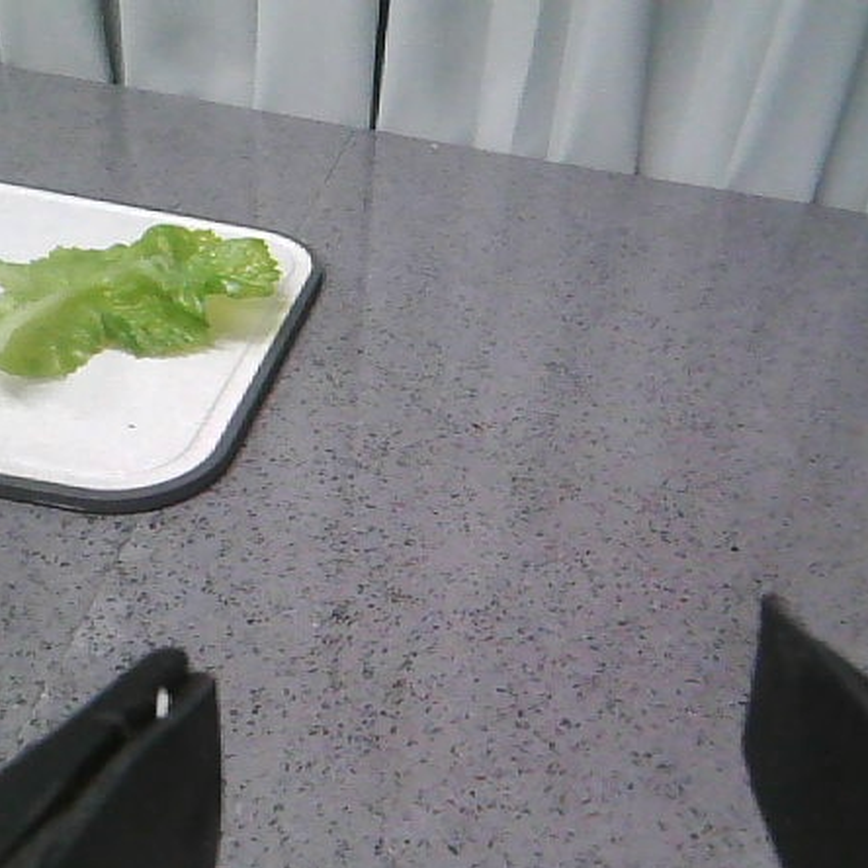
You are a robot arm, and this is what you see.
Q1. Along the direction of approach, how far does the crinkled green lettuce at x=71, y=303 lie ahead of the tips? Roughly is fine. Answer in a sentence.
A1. For the fingertips to be even with the crinkled green lettuce at x=71, y=303, the arm must advance 33 cm.

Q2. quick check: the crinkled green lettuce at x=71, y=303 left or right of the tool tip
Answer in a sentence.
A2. The lateral correction needed for the crinkled green lettuce at x=71, y=303 is to the left.

